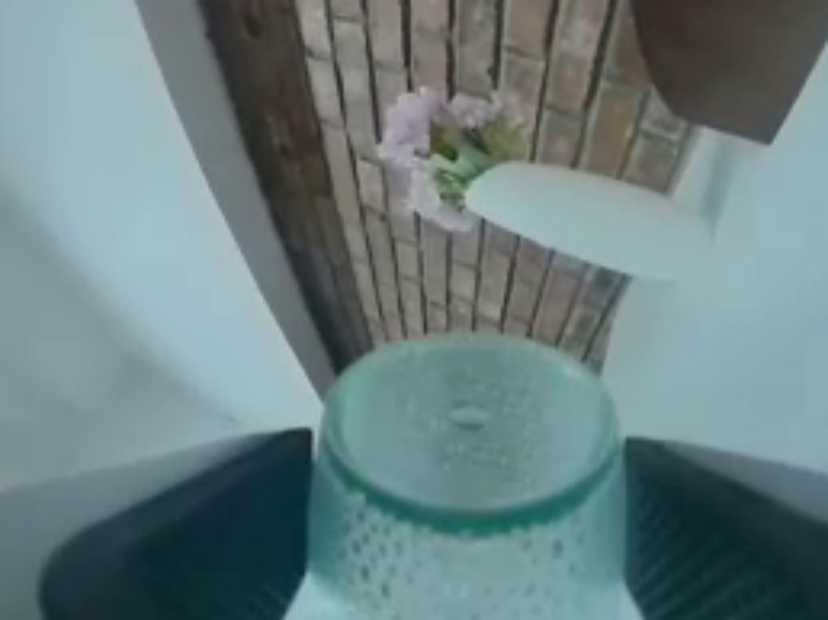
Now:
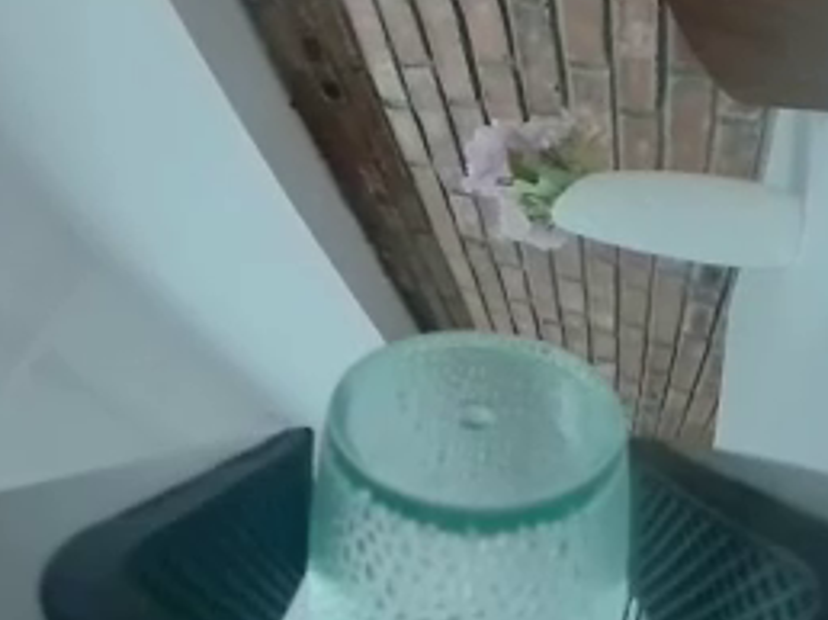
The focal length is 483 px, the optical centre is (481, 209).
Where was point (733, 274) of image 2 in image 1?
[625, 283]
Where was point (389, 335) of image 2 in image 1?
[271, 296]
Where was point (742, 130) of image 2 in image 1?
[661, 146]
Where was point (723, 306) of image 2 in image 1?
[610, 313]
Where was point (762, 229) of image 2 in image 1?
[671, 241]
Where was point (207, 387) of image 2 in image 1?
[71, 325]
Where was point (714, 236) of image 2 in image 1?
[620, 241]
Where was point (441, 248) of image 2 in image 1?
[339, 214]
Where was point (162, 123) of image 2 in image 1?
[65, 32]
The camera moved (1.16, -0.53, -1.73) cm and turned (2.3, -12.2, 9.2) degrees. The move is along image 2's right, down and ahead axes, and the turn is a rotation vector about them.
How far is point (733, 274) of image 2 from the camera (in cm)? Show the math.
Match in image 1: (625, 283)
Lens distortion: too large to triangulate
Estimated depth: about 68.2 cm
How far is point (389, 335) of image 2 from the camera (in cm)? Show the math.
Match in image 1: (271, 296)
Lens distortion: too large to triangulate
Estimated depth: about 107.7 cm
